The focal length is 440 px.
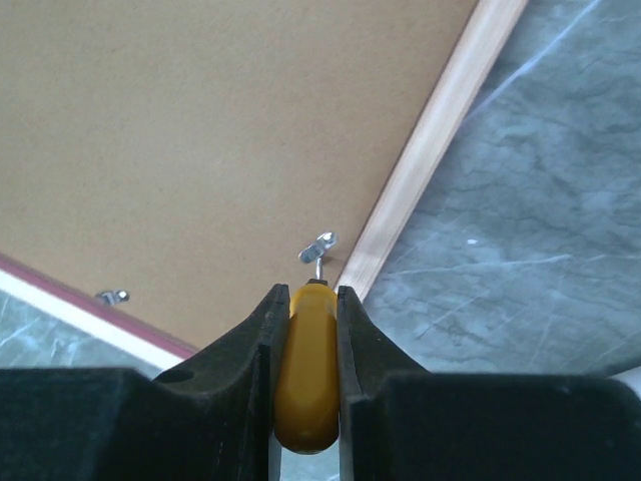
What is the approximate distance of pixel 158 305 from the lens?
0.889 ft

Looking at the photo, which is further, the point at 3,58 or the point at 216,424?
the point at 3,58

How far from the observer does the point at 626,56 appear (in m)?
0.171

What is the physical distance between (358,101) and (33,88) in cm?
16.8

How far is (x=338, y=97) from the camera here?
19.7 centimetres

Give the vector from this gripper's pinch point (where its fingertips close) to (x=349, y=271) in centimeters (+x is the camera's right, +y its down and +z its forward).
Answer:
(1.7, -0.2, 7.6)

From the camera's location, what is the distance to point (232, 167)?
8.73 inches

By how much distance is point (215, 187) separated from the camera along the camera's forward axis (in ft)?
0.752

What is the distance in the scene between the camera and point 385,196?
0.203 metres

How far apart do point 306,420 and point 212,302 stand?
7.07 inches

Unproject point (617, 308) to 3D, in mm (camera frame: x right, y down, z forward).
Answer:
(148, 34, 211)

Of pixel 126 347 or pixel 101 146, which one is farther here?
pixel 126 347

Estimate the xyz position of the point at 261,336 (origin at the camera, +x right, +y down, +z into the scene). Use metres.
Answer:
(-0.013, 0.021, 0.095)

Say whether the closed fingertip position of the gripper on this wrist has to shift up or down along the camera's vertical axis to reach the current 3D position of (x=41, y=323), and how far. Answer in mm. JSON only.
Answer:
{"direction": "down", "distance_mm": 38}

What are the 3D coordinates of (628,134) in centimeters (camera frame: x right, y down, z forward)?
(13.2, -4.5, 18.1)

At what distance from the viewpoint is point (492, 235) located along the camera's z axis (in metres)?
0.211

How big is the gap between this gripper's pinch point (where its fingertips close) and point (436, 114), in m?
0.091

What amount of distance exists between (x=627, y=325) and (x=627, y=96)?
0.113 meters

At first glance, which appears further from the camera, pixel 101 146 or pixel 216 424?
pixel 101 146

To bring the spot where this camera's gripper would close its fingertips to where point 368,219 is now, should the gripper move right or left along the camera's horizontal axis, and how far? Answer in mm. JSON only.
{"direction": "right", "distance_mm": 25}

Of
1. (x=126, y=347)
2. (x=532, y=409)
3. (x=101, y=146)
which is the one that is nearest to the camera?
(x=532, y=409)

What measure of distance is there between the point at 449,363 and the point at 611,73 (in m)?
0.162

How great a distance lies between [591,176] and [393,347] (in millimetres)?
156

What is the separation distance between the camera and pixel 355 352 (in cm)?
8.6

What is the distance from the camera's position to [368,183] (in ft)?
0.694

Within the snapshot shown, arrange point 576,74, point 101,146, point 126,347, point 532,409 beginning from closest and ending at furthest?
point 532,409, point 576,74, point 101,146, point 126,347
